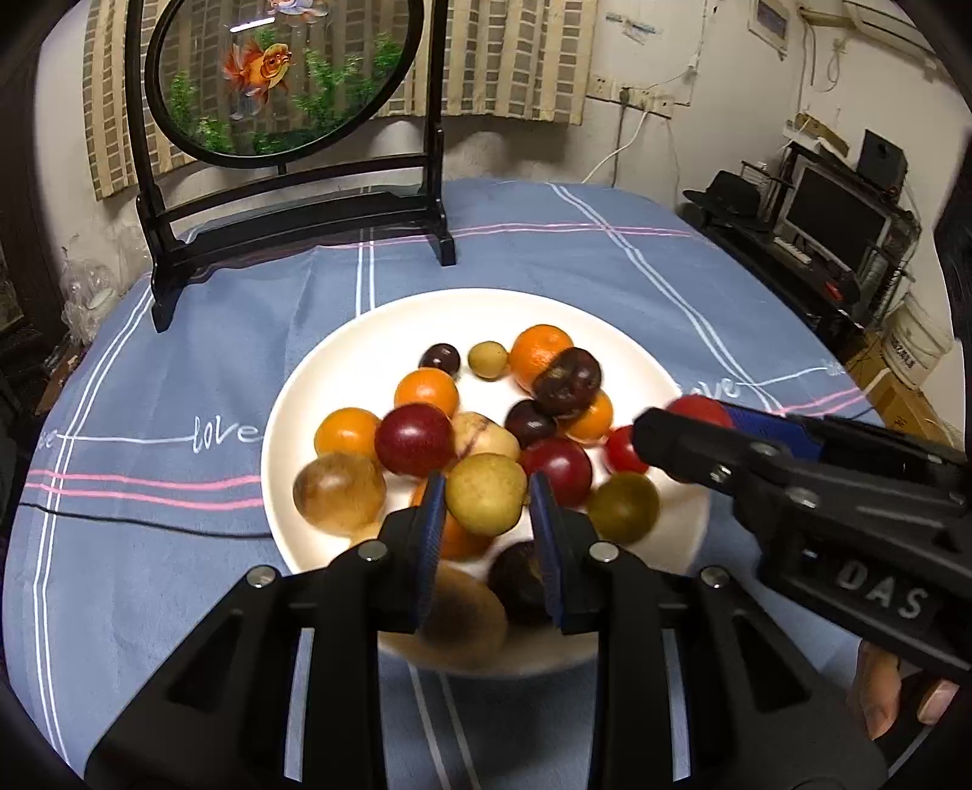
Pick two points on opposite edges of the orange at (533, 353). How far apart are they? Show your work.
Physical span ≈ 4.2 cm
Endpoints: (513, 375), (557, 327)
Span in pixels = √((557 − 513)² + (375 − 327)²) = 65 px
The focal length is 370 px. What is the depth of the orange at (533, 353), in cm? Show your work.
Distance from the camera = focal length × physical span ÷ span in pixels = 370 × 4.2 ÷ 65 = 23.9 cm
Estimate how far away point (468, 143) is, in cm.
88.6
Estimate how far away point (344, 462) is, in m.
0.156
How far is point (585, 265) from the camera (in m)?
0.379
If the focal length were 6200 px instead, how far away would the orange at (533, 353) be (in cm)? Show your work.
Distance from the camera = focal length × physical span ÷ span in pixels = 6200 × 4.2 ÷ 65 = 400.6 cm
